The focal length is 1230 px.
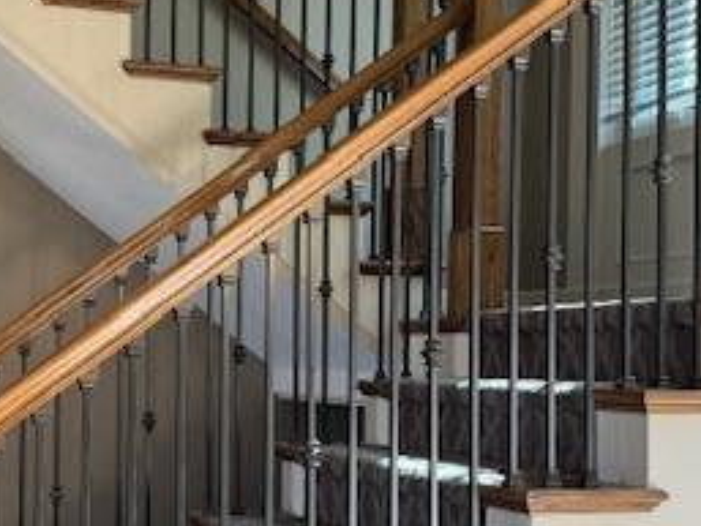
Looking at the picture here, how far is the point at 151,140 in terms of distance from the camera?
141 inches

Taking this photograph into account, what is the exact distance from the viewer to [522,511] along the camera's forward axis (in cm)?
243

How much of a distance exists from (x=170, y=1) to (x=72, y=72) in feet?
3.63

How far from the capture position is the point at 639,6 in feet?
14.9

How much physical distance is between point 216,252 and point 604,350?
4.10ft

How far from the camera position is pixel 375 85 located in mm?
3423

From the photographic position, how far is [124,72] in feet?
11.7

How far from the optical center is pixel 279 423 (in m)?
4.56

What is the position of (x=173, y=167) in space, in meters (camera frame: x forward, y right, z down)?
(3.63, -0.52, -0.28)

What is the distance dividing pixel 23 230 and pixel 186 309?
6.84ft

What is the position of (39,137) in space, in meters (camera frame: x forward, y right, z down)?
(3.94, -1.01, -0.41)

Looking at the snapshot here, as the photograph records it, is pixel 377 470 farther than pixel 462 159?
No

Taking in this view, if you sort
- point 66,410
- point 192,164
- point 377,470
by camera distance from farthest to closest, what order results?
point 66,410 > point 192,164 > point 377,470

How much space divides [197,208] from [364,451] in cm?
83

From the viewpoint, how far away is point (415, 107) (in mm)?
2456

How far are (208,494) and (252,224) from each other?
2.16m

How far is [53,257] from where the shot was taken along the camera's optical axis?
4426 mm

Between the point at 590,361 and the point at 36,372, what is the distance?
1144 millimetres

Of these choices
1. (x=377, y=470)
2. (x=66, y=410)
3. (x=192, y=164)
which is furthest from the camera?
(x=66, y=410)

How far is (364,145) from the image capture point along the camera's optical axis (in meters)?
2.40

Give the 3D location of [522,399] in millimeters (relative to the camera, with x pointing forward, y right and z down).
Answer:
(2995, 398, 325)

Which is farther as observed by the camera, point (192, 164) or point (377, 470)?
point (192, 164)
